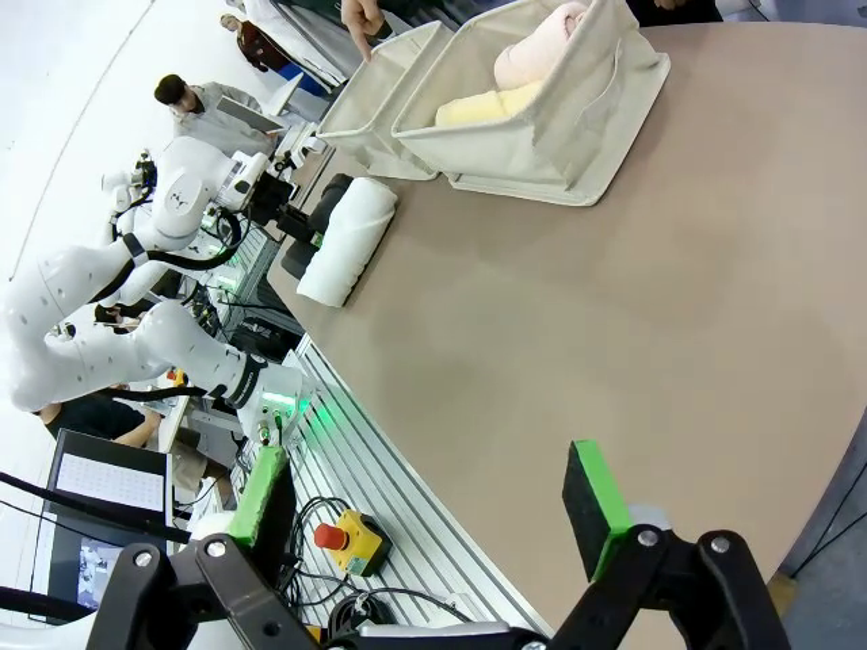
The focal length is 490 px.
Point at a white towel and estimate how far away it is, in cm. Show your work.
Position in the image: (359, 220)
Endpoints: (319, 301), (378, 182)
Size in the image = √((378 − 319)² + (301 − 182)²) = 133 px
True size ≈ 20.7 cm
Distance = focal length × true size ÷ size in the image = 490 × 20.7 ÷ 133 = 76.3 cm
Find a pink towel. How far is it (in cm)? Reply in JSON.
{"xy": [524, 61], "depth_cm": 49.3}
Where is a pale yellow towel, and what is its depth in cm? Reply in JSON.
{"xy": [485, 107], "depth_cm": 54.4}
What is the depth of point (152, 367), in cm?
85.4
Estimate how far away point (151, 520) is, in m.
1.05
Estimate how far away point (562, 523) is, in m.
0.35
